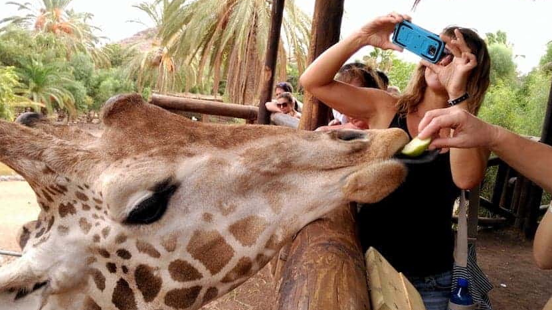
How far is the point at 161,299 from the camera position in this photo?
1.19m

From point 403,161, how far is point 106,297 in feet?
2.97

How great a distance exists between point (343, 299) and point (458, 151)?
0.70 metres

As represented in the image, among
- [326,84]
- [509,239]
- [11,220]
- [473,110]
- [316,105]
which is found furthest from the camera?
[11,220]

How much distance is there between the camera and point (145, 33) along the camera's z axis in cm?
4518

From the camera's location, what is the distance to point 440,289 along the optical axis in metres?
1.68

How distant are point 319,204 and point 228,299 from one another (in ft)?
9.89

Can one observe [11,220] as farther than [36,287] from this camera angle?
Yes

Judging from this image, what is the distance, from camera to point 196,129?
128cm

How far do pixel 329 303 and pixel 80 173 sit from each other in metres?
0.72

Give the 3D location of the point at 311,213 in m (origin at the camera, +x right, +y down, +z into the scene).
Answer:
(0.10, 0.17, 1.25)

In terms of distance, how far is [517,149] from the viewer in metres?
1.16

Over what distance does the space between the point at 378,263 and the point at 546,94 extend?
15584mm

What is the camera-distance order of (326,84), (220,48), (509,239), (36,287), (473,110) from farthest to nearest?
(220,48)
(509,239)
(326,84)
(473,110)
(36,287)

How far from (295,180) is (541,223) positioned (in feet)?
2.66

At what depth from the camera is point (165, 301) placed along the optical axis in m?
1.19

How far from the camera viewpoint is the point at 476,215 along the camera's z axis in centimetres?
181

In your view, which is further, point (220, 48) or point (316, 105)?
point (220, 48)

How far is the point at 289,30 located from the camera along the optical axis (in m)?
13.2

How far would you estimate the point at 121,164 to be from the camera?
1118mm

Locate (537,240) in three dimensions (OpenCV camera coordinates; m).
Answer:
(0.84, 0.27, 1.39)

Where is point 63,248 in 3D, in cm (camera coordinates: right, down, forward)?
(-56, 25, 115)

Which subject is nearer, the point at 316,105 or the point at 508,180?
the point at 316,105
